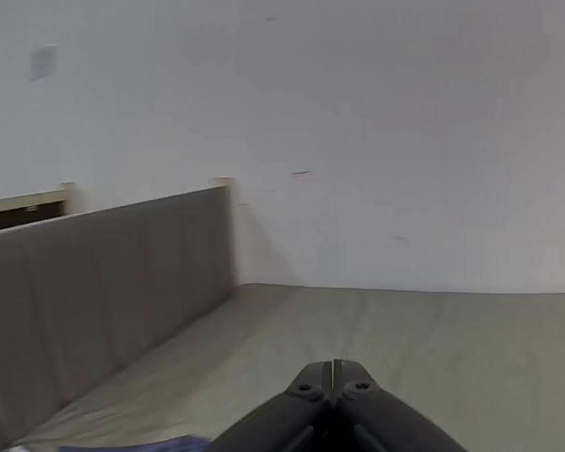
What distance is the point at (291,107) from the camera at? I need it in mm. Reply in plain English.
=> The point at (291,107) appears at a camera distance of 1237 mm.
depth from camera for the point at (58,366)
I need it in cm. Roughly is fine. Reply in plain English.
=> Along the camera's viewing axis, the point at (58,366) is 64 cm out.
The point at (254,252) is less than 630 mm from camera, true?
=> no
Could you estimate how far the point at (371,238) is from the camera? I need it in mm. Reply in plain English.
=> The camera is separated from the point at (371,238) by 1228 mm.
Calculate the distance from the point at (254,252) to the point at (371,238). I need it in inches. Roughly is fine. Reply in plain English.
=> The actual distance between the point at (254,252) and the point at (371,238) is close to 17 in.
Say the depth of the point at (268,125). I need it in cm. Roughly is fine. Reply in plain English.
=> From the lens, the point at (268,125) is about 128 cm away.
